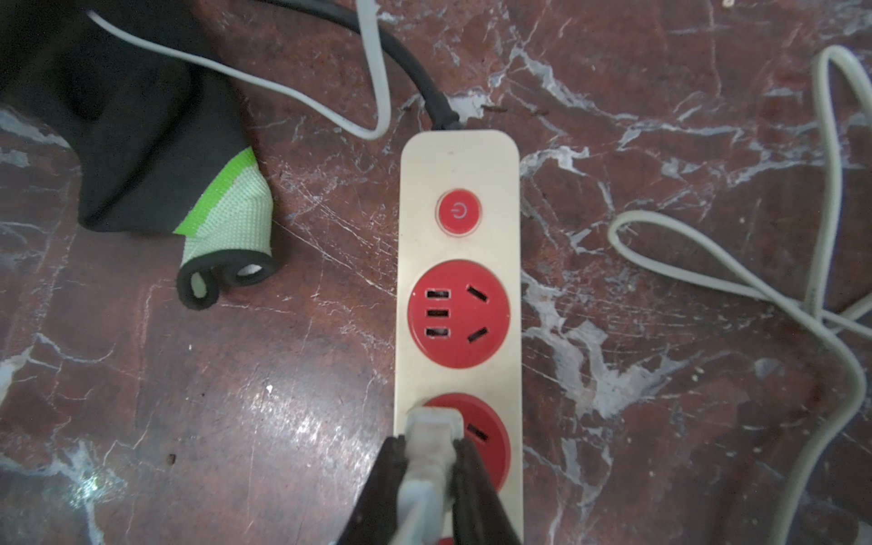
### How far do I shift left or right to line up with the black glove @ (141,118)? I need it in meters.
Left 0.131 m

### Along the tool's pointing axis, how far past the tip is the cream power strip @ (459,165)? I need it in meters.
~0.059 m

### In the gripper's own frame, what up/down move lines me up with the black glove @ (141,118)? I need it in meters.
Up 0.085 m

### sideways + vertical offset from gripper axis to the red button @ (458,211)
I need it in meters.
Right 0.012 m and up 0.056 m

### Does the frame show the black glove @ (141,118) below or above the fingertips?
Above

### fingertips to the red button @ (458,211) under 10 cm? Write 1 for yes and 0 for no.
1

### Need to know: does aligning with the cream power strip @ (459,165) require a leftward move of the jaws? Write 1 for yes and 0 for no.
0

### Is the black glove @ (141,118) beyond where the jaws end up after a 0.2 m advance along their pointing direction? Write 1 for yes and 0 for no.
0

